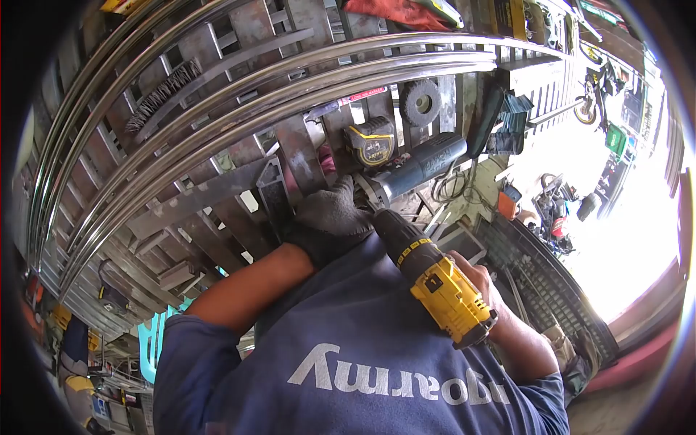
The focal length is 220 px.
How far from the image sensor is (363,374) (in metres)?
0.161

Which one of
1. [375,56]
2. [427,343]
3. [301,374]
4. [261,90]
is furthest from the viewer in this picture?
[375,56]

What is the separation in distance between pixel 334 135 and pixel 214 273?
37.9 cm

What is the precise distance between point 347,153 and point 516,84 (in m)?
2.581

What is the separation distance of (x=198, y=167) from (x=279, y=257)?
185 millimetres

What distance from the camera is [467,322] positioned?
0.570ft

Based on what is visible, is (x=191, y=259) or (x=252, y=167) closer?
(x=252, y=167)

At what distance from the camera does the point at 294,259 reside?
0.977 feet

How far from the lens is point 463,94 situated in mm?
373

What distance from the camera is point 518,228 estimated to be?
185.4 cm

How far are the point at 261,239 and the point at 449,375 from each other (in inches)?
14.93

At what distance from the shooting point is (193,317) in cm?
22.5

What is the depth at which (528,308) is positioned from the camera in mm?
1774

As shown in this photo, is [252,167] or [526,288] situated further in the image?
[526,288]

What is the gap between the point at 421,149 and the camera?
377 millimetres

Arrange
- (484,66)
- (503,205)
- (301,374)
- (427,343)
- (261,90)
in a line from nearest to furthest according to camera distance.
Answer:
(301,374)
(427,343)
(261,90)
(484,66)
(503,205)

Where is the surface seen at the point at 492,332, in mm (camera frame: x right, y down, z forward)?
(188, 148, 231)

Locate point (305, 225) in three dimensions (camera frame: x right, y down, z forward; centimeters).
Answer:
(-6.8, 0.4, 31.0)

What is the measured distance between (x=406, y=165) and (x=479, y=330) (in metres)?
0.288

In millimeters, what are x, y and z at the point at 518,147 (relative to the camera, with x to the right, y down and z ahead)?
(488, -221, 500)

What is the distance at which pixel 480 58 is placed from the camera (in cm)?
29.6

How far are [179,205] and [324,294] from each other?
0.871 ft

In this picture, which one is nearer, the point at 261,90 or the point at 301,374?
the point at 301,374
